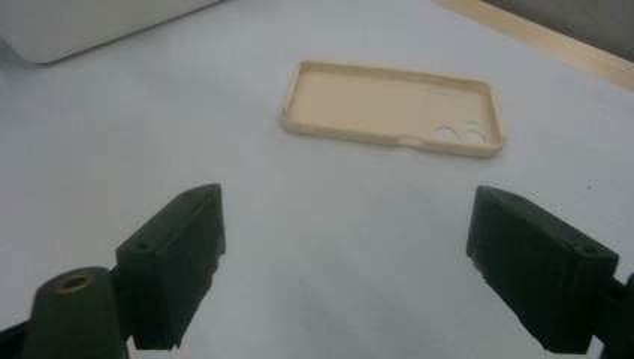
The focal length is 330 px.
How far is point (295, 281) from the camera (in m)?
0.182
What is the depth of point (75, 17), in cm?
27.6
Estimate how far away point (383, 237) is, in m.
0.198
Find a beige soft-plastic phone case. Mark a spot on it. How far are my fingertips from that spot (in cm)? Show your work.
Where the fingertips would meet: at (342, 198), depth ≈ 11.2 cm
Beige soft-plastic phone case: at (383, 106), depth ≈ 26.3 cm
Ahead = object depth - fingertip depth = 26.3 - 11.2 = 15.1 cm
Right of the fingertips ≈ 4.5 cm
Down from the fingertips ≈ -6.5 cm
Total distance = √(ahead² + right² + down²) = √(15.1² + 4.5² + (-6.5)²) = 17.0 cm
